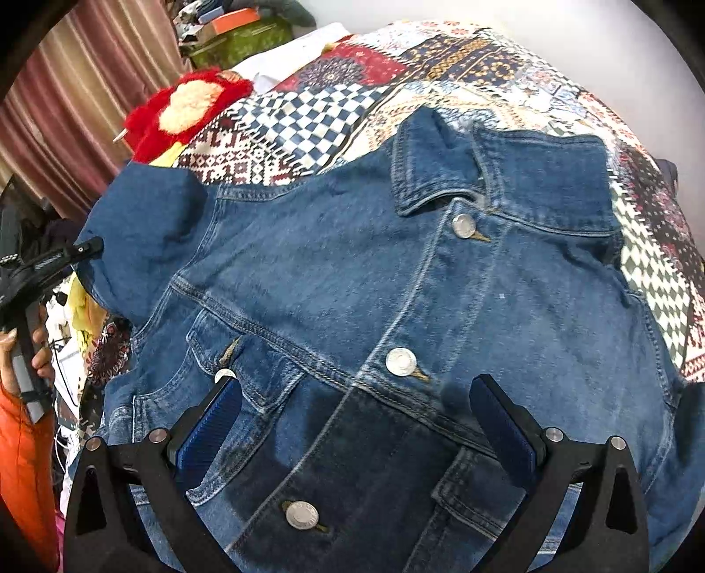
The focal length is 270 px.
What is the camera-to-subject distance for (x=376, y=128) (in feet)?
0.837

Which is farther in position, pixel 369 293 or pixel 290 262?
pixel 290 262

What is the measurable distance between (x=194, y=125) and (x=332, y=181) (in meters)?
0.379

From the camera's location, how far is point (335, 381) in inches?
5.78

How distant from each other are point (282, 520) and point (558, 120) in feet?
1.355

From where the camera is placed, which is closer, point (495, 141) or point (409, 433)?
point (409, 433)

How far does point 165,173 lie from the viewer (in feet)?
0.717

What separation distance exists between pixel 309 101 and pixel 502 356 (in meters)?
0.340

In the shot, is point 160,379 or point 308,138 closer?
point 160,379

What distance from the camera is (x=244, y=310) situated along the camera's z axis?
0.197 meters

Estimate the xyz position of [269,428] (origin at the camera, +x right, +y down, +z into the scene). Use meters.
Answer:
(-0.051, 0.077, 0.140)

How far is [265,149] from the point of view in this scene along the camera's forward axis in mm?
274

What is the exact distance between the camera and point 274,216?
23.4 centimetres

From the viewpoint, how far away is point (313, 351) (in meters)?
0.158

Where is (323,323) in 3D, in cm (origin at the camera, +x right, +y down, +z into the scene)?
(-2.0, 1.7, 16.7)

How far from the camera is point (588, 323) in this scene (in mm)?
135

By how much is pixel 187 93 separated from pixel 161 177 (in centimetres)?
32.9
